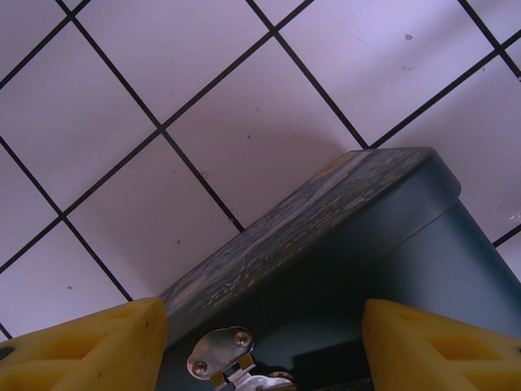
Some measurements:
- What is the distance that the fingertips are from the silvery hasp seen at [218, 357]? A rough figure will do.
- 2 cm
